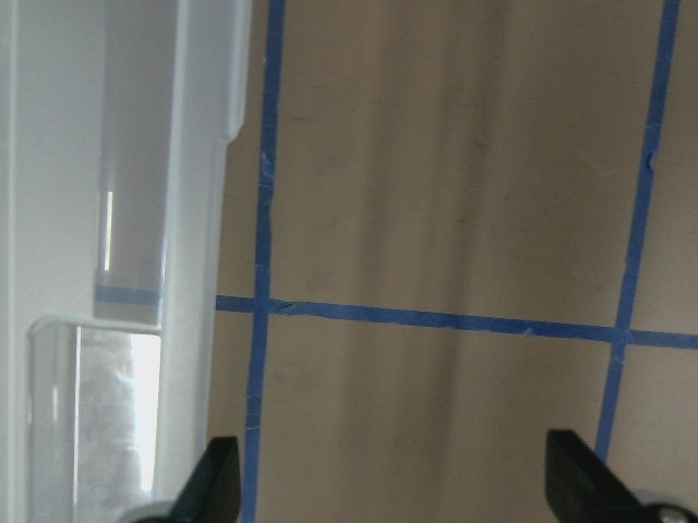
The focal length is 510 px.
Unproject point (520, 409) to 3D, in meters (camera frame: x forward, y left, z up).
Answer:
(0.342, -0.114, -0.100)

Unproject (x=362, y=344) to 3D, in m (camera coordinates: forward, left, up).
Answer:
(0.333, -0.007, -0.055)

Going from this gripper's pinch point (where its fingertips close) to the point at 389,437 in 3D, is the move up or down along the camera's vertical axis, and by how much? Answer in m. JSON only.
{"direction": "down", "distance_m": 0.062}

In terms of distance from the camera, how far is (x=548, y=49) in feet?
1.005

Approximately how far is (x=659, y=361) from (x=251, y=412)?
27.5cm

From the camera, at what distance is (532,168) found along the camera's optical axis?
31.7cm

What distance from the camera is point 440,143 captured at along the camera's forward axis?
12.37 inches

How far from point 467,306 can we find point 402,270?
0.159ft

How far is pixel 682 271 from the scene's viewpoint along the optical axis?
12.93 inches

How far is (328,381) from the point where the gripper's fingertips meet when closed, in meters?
0.180

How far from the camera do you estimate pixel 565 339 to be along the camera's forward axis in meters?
0.335

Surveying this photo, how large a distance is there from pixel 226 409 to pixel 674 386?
302 millimetres

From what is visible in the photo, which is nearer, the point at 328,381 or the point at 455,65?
the point at 455,65

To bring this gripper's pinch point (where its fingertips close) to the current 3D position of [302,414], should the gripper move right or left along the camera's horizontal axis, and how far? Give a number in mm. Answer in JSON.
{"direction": "left", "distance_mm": 44}

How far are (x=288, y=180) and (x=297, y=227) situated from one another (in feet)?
0.097

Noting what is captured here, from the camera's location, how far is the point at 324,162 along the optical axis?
315 millimetres

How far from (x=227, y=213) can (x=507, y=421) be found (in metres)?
0.231

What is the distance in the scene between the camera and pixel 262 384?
0.337 m

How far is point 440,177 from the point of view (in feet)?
1.041

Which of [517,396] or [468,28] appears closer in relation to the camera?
[468,28]

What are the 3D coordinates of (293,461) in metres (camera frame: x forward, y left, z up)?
(0.346, 0.039, -0.136)

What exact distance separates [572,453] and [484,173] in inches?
8.56

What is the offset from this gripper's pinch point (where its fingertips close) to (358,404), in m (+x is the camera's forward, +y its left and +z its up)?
(0.180, 0.007, -0.038)

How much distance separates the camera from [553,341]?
1.098 ft
